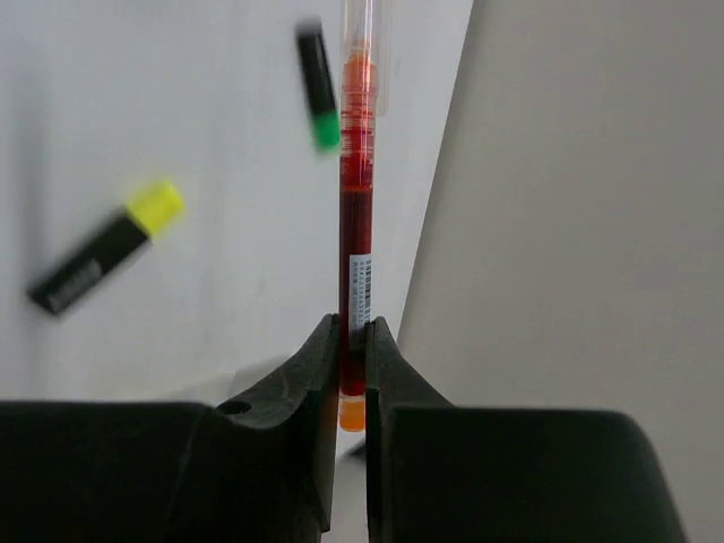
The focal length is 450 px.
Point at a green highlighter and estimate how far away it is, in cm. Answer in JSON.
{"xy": [310, 39], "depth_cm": 35.4}
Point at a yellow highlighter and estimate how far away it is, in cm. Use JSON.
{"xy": [147, 214], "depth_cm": 28.1}
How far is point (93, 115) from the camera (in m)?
0.252
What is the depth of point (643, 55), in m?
0.477
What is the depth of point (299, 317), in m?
0.464
